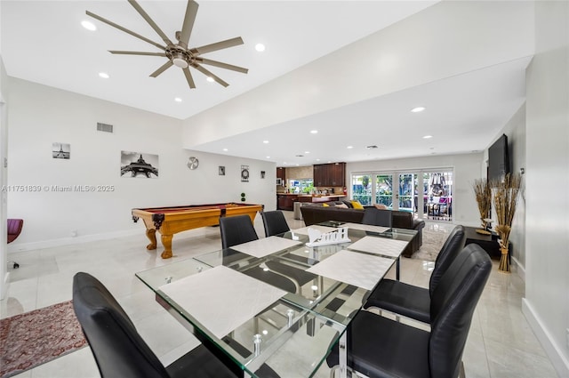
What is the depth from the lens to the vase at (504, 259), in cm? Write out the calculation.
Edge pixels: (503, 246), (504, 271)
True size across the line of sight ≈ 37.9 cm
Size in pixels = sqrt((504 - 503)^2 + (271 - 246)^2) = 25 px
Focal length ≈ 210 px
Distance = focal length * true size / size in pixels = 210 * 37.9 / 25 = 318.4 cm
